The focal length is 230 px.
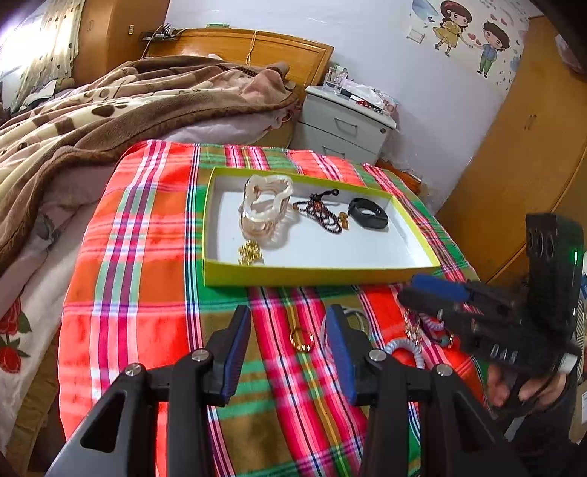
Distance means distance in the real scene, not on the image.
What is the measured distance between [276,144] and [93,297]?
89.1 centimetres

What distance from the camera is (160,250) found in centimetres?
19.4

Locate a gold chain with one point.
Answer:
(249, 252)

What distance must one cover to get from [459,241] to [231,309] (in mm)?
1283

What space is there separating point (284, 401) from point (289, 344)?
0.05 meters

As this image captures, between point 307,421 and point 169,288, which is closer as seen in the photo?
point 307,421

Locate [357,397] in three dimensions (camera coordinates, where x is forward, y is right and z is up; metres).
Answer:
(0.061, 0.022, -0.052)

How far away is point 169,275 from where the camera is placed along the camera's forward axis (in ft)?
0.59

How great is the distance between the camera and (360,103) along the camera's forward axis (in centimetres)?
87.5

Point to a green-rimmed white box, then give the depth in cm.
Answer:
[318, 272], 19.7 cm

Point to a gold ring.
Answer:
[301,340]

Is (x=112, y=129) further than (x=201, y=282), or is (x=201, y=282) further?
(x=112, y=129)

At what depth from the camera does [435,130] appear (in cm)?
110.5

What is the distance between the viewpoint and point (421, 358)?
0.19 metres

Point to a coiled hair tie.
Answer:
[404,350]

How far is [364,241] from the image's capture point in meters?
0.29

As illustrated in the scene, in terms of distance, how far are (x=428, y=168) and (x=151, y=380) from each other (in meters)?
1.58

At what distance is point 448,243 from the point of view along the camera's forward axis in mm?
376

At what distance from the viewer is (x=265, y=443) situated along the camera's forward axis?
11.0 cm

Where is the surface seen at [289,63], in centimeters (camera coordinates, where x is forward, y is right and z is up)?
(105.3, -1.4, 100.9)

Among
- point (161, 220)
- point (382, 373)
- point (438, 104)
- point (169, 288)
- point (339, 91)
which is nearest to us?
point (382, 373)

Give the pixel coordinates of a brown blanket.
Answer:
(103,116)

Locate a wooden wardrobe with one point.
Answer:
[525, 150]
